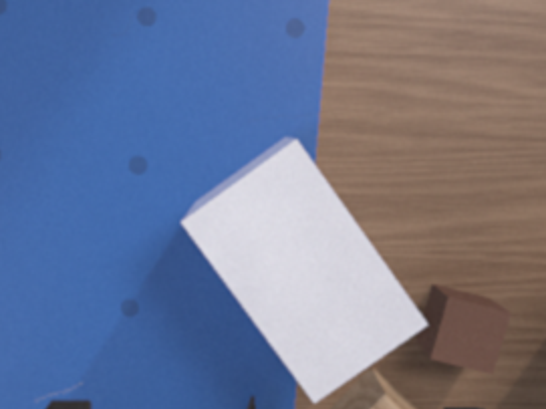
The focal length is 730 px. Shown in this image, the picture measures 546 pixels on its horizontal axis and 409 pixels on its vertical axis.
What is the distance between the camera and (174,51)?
22.1 centimetres

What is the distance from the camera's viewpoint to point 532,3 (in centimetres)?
22.4

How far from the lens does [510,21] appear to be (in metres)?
0.225

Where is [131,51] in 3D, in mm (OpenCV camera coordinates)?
(-43, -47, 221)

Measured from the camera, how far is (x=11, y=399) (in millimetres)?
231

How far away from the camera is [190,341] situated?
23.1cm

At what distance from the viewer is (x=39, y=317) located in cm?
22.8

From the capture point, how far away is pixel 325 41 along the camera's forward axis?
223 millimetres

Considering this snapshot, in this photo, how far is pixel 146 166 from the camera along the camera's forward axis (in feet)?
0.737
